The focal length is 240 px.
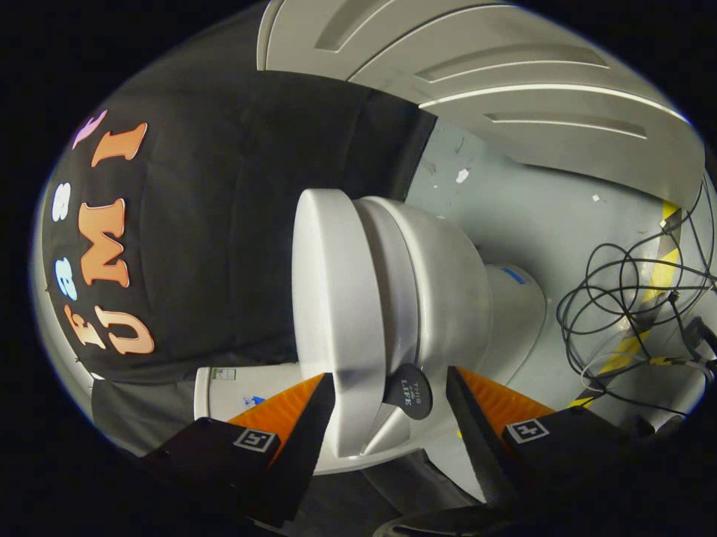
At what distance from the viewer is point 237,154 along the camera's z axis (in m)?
0.79

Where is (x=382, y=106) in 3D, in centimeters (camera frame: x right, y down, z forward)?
(8.6, -91.9, 91.4)

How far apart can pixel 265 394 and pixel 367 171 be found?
1129mm

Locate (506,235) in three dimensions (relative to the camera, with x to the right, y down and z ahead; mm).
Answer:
(347, -93, 486)

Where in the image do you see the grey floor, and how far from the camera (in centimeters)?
[537, 216], 40.9 centimeters

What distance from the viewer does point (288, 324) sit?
4.352ft

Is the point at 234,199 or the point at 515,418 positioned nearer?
the point at 515,418

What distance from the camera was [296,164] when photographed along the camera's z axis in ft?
3.07

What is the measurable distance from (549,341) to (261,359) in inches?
59.25

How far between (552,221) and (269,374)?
0.83 meters

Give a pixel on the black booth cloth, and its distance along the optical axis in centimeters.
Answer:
[215,246], 93.2 centimeters

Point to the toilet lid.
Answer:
[335,314]

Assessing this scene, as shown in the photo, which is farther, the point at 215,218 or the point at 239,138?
the point at 215,218

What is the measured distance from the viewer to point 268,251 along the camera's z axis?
1.07 m

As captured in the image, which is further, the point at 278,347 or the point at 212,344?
the point at 278,347

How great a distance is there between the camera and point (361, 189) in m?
1.14

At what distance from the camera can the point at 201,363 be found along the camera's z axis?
110.1 centimetres

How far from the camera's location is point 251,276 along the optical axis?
3.563 ft

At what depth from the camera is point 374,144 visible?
1.03m

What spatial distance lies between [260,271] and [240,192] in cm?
43.6
